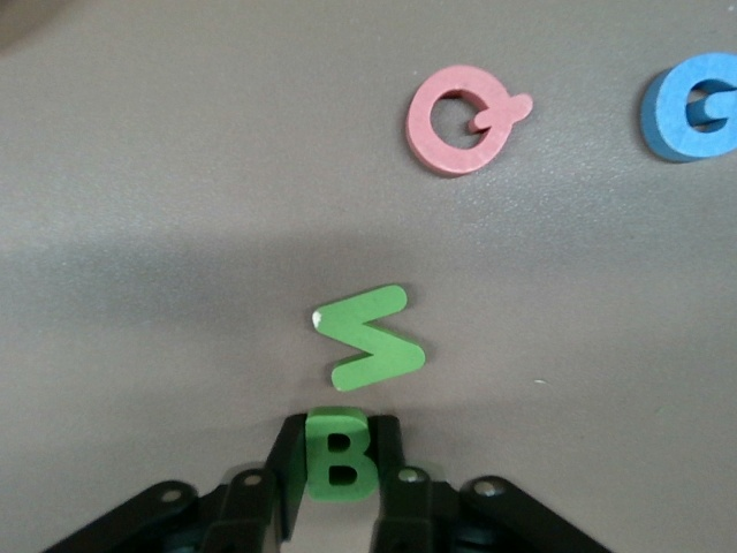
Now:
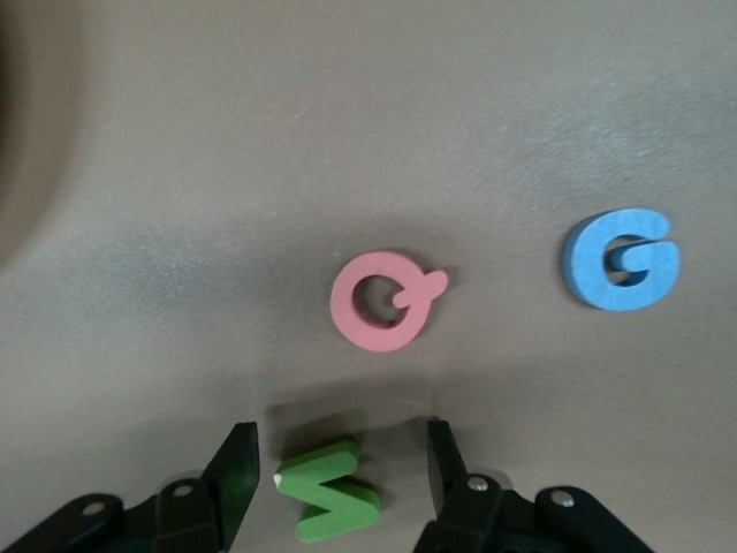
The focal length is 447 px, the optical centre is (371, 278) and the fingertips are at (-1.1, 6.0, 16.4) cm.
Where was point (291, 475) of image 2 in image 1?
[331, 314]
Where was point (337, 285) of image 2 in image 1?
[418, 96]
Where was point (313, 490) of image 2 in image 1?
[356, 330]
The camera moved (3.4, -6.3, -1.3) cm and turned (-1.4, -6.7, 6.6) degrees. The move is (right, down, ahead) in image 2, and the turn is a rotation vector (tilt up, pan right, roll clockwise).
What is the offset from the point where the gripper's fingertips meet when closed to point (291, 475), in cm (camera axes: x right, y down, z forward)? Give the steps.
In image 1: (331, 314)
Lens distortion: small
With the camera's turn undone = (331, 314) rotated by (1.4, 6.7, -6.6) degrees = (387, 304)
Disparity in y = 304 - 475 = -171 px
Pixels from centre = 304 - 278 = 26 px
Depth = (focal length · move down - pixels from centre · move ahead) / disparity = (447 · (-6.3) - 26 · (-1.3)) / (-171) = (-2816.1 - (-33.8)) / (-171) = -2782.3 / (-171) = 16.3 cm
Right of the camera = (x - centre x) · depth / focal length = (291 - 371) · 16.3 / 447 = -2.9 cm
Down from the camera = (y - centre y) · depth / focal length = (475 - 278) · 16.3 / 447 = 7.2 cm
From the fingertips = (right, down, depth) - fingertips = (-2.9, 7.2, 16.3) - (-1.1, 6.0, 16.4) = (-1.8, 1.2, -0.1) cm
If I closed now, would that point be between the fingertips? maybe
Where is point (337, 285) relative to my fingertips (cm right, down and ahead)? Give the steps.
In image 1: (418, 96)
Lens distortion: small
With the camera's turn undone = (418, 96) rotated by (1.4, 6.7, -6.6) degrees = (450, 73)
Disparity in y = 73 - 285 = -212 px
Pixels from centre = 73 - 278 = -205 px
Depth = (focal length · move down - pixels from centre · move ahead) / disparity = (447 · (-6.3) - (-205) · (-1.3)) / (-212) = (-2816.1 - 266.5) / (-212) = -3082.6 / (-212) = 14.5 cm
Right of the camera = (x - centre x) · depth / focal length = (337 - 371) · 14.5 / 447 = -1.1 cm
Down from the camera = (y - centre y) · depth / focal length = (285 - 278) · 14.5 / 447 = 0.2 cm
From the fingertips = (right, down, depth) - fingertips = (-1.1, 0.2, 14.5) - (-1.1, 6.0, 16.4) = (0.0, -5.8, -1.9) cm
If I closed now, would that point be between the fingertips? no
